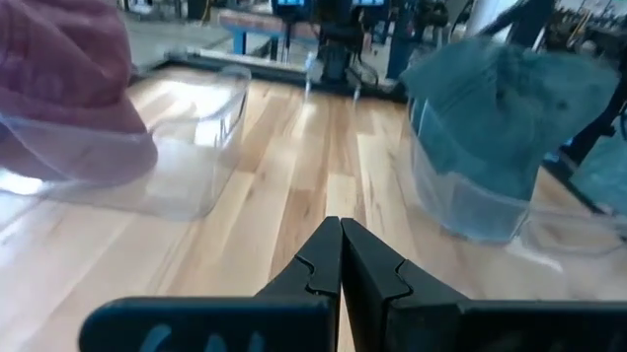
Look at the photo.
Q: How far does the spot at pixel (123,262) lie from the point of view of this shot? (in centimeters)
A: 25cm.
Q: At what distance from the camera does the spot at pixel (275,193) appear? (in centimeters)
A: 35cm.
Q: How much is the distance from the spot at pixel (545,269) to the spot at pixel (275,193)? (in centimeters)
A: 28cm.
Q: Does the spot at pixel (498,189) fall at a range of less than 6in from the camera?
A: No.
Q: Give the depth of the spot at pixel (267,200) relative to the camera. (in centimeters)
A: 34cm.
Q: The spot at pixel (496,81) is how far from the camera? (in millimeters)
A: 311mm.
